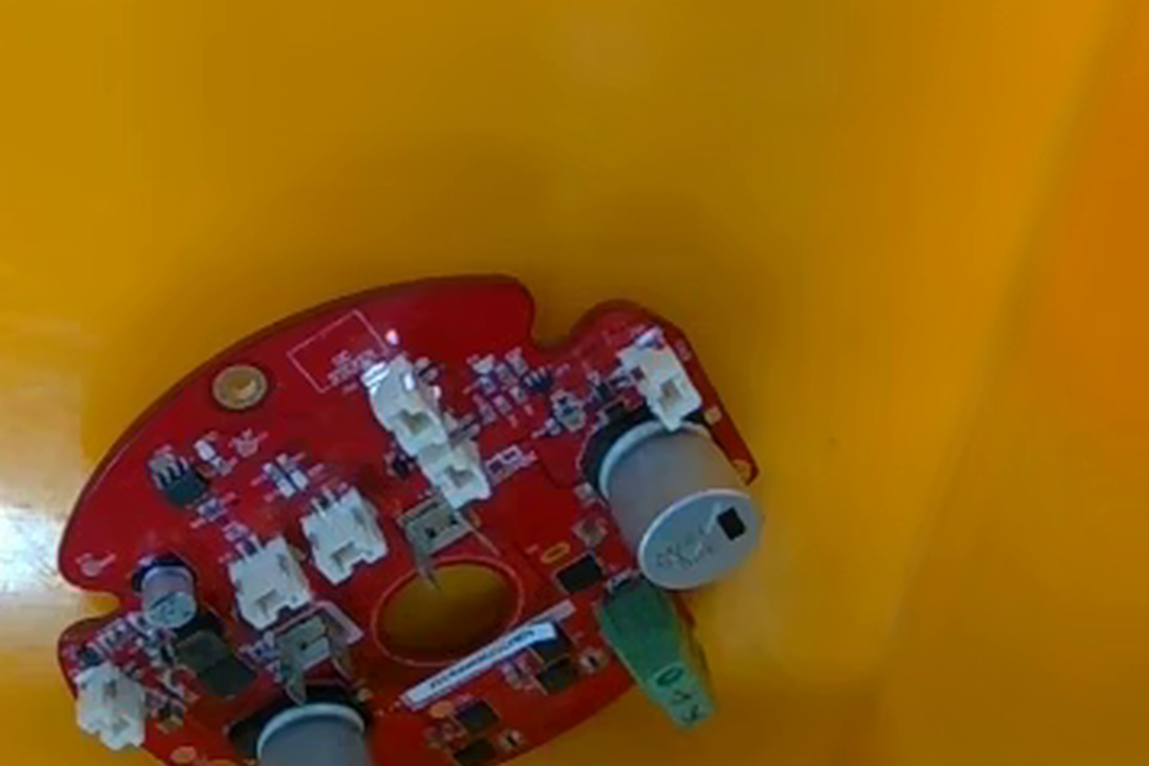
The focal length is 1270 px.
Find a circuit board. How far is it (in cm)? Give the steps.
Pixel: (297, 503)
Endpoints: (126, 676), (710, 384)
Span in the image = sqrt((710 - 126)**2 + (676 - 384)**2) = 653 px
Actual span ~ 8.6 cm
Depth = focal length * actual span / span in the image = 1270 * 8.6 / 653 = 16.7 cm
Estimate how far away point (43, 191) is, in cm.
14.6
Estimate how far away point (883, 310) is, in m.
0.170
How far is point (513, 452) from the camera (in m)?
0.159
